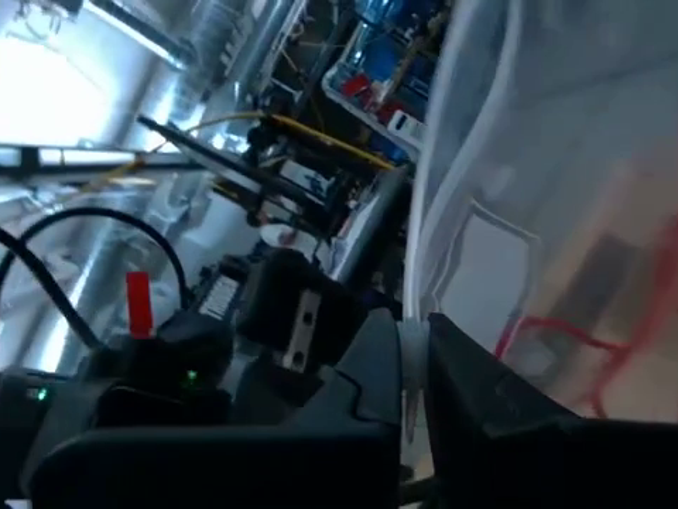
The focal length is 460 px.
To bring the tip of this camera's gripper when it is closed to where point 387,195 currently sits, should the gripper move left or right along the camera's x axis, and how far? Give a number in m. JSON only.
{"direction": "right", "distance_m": 0.094}

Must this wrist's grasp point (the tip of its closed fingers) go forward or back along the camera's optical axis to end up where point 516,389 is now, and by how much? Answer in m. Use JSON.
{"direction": "back", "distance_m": 0.043}

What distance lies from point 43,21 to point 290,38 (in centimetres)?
323.3

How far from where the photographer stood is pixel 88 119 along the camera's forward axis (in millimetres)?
3481

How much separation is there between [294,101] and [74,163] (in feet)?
10.668

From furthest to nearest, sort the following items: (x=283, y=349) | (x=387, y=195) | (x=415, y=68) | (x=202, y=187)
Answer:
(x=202, y=187)
(x=415, y=68)
(x=387, y=195)
(x=283, y=349)

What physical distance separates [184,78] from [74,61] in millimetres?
1185

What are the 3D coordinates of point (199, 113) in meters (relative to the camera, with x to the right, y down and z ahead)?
(-1.362, -1.381, 4.580)

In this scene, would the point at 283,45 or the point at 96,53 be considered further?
the point at 283,45

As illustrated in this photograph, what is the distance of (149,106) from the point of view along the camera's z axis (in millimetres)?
4099

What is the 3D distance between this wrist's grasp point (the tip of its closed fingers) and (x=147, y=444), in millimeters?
80

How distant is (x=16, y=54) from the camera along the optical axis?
2633 millimetres

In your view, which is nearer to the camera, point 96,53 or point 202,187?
point 96,53

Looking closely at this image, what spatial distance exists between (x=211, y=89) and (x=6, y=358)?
3.036 meters

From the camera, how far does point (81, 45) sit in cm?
307.2

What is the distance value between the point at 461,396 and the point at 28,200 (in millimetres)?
4089

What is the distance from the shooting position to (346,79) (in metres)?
4.955

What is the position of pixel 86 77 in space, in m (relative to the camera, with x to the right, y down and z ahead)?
(-1.747, -1.230, 3.259)

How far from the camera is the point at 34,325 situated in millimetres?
4271

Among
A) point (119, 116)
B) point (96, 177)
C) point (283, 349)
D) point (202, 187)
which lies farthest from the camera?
point (202, 187)

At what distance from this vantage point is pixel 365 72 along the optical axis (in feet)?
16.255

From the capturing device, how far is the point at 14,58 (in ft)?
8.653

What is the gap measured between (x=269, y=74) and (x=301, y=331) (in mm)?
5423

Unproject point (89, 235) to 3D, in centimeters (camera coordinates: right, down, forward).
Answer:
(-223.3, -17.0, 421.9)

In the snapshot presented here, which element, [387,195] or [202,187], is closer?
[387,195]

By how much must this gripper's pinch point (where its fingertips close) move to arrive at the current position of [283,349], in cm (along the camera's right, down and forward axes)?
(-4.5, 3.1, 13.1)

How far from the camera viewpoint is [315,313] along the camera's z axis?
0.255 m
